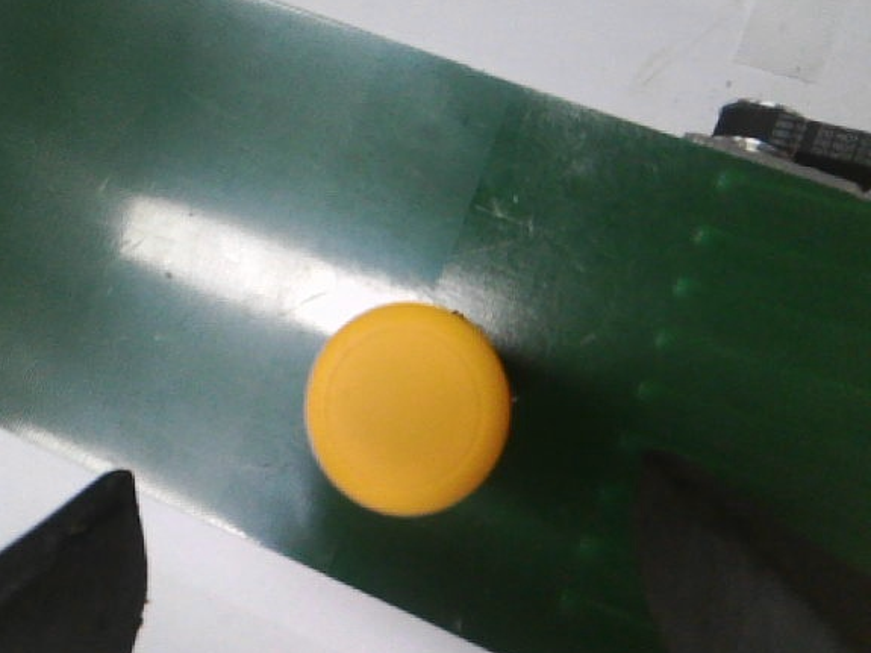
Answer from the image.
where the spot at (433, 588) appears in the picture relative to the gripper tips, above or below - Below.
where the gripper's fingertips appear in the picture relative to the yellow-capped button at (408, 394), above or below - Below.
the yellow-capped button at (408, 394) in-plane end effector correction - Right by 0.1 in; up by 0.3 in.
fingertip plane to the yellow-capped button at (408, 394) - 1.1 in.
